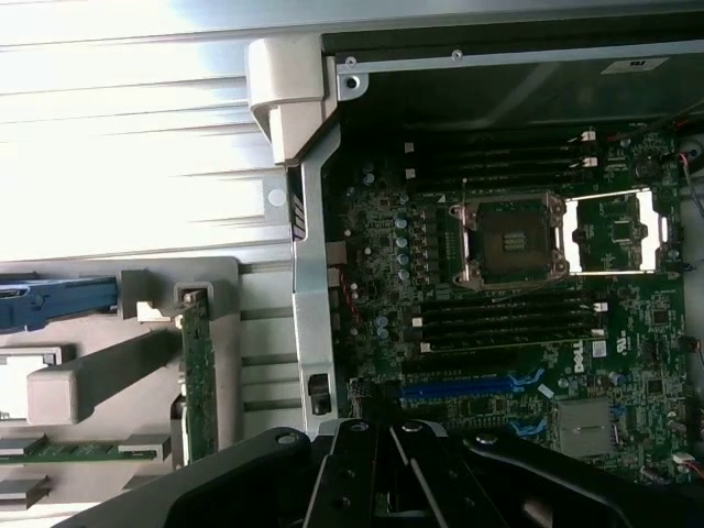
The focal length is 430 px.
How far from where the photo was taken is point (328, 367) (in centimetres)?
20.4

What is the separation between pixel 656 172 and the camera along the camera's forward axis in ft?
1.147

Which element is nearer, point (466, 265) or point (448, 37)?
point (448, 37)

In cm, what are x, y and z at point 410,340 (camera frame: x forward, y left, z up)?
(35.3, -4.9, -5.8)

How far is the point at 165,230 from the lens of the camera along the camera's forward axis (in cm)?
36.9

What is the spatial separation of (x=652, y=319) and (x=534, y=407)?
12.3 centimetres

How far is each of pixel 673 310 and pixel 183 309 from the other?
388 mm

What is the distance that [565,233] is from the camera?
0.345 m

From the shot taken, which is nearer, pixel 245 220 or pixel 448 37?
pixel 448 37

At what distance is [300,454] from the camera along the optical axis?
98 mm

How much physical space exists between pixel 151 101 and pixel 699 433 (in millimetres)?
540

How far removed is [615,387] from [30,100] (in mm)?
550

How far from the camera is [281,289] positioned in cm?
37.1

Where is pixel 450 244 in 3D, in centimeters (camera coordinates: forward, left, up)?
(35.1, -8.1, 2.0)

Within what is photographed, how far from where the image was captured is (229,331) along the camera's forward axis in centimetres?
36.7

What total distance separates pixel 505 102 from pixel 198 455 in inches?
12.85

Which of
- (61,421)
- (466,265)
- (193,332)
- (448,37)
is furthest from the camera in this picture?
(466,265)

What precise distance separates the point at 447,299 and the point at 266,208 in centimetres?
19.0

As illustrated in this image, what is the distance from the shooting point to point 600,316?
1.138ft

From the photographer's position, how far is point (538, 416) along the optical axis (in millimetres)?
358

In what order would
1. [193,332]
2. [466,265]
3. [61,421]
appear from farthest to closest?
1. [466,265]
2. [193,332]
3. [61,421]

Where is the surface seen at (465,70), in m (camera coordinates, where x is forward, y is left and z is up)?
(0.213, -0.057, 0.098)
